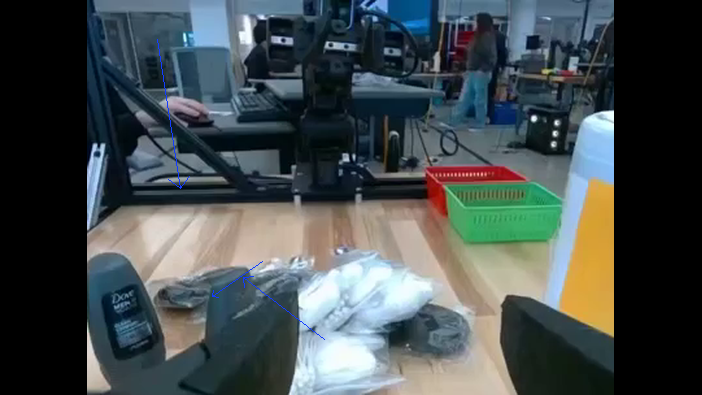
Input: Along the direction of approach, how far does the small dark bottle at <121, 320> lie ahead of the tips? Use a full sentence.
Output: The approach-axis offset between the TCP and the small dark bottle at <121, 320> is 16 cm.
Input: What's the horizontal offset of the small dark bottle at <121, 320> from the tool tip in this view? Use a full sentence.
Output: With respect to the gripper tips, the lateral displacement of the small dark bottle at <121, 320> is 18 cm to the left.
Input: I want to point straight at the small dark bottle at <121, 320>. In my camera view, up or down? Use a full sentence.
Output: Pointing the TCP at the small dark bottle at <121, 320> means moving it in the image down.
